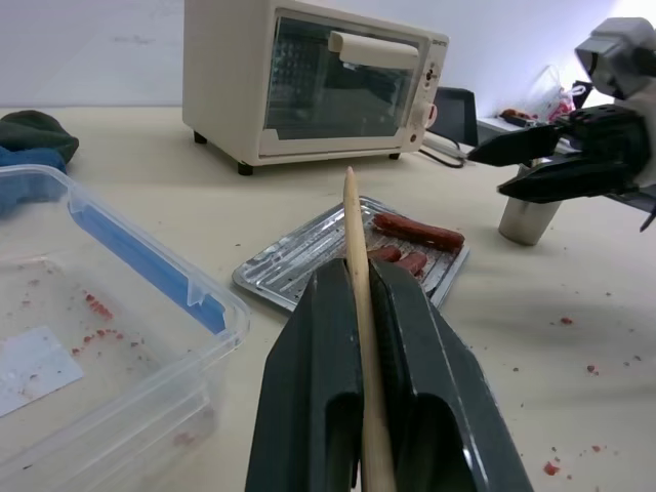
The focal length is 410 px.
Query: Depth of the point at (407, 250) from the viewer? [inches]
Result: Around 15.4 inches.
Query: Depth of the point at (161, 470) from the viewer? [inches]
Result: Around 6.7 inches.
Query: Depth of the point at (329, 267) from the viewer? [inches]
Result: Around 3.4 inches.
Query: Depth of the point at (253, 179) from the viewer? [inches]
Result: Around 19.2 inches.
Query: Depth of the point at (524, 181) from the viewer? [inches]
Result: Around 12.5 inches.
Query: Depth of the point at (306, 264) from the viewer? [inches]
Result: Around 13.0 inches.
